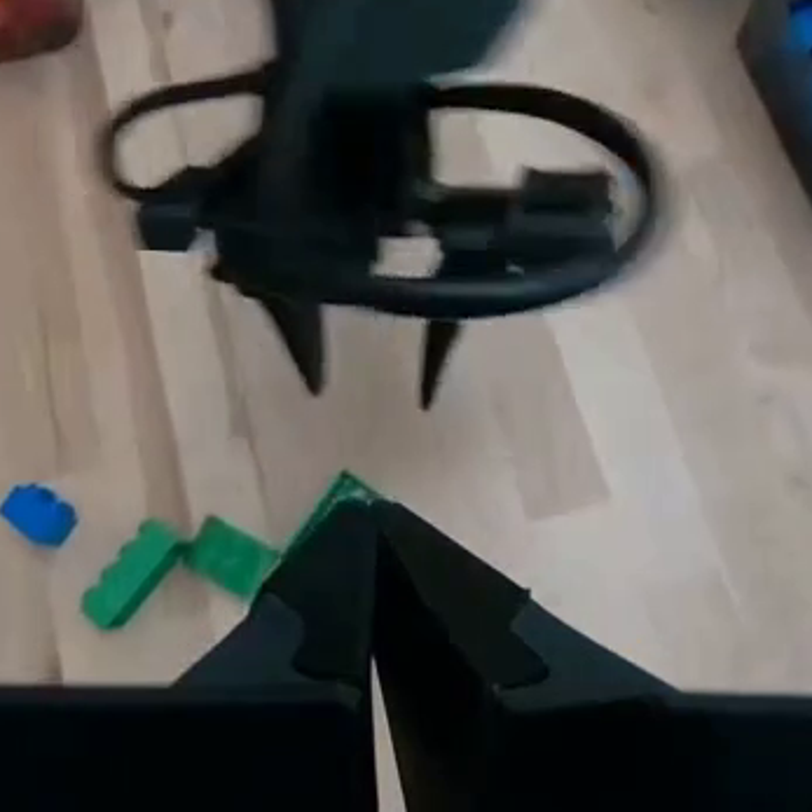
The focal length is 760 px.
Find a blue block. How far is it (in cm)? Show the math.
Pixel: (31, 508)
Endpoints: (9, 492), (67, 535)
Size in pixels = sqrt((67 - 9)**2 + (535 - 492)**2) = 72 px
Actual size ~ 4.1 cm
Distance from the camera = focal length * actual size / size in pixels = 760 * 4.1 / 72 = 43.3 cm
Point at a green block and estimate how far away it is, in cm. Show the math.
Pixel: (146, 562)
Endpoints: (94, 621), (172, 527)
Size in pixels = sqrt((172 - 94)**2 + (621 - 527)**2) = 122 px
Actual size ~ 6.6 cm
Distance from the camera = focal length * actual size / size in pixels = 760 * 6.6 / 122 = 41.1 cm
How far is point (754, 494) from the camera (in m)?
0.413
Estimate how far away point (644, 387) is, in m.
0.436
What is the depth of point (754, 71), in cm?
47.0
